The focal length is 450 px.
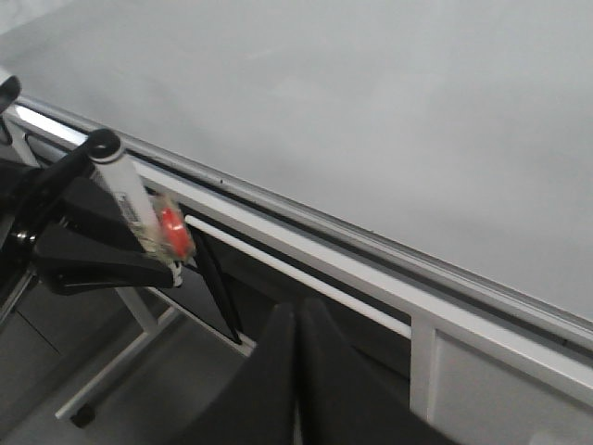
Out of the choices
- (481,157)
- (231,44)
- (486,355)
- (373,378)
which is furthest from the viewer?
(486,355)

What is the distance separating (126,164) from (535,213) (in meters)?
0.209

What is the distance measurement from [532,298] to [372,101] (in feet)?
0.523

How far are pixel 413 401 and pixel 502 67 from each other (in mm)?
365

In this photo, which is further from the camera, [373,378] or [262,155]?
[262,155]

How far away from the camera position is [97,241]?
10.58 inches

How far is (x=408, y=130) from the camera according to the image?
0.255 meters

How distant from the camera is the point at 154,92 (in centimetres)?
39.5

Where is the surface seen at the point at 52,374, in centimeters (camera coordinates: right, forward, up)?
(-65.4, 120.8, -42.5)

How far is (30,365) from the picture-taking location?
114.6 centimetres

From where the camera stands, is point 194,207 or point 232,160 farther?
point 194,207

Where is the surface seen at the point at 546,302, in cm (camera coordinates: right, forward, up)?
(15.2, 28.3, -5.6)

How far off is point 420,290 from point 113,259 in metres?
0.217

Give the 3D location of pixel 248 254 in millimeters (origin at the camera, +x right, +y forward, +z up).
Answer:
(-56, 492, -45)

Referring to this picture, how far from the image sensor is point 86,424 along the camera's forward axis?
1.182m

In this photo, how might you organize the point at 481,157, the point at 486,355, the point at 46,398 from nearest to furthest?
the point at 481,157, the point at 486,355, the point at 46,398

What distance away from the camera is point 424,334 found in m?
0.369

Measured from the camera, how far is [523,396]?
1.160 ft

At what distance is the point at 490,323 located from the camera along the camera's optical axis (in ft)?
1.056

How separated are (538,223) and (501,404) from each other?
0.207m

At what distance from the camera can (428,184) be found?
0.891 feet

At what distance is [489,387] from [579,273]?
16.2 centimetres

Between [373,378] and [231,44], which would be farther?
[231,44]
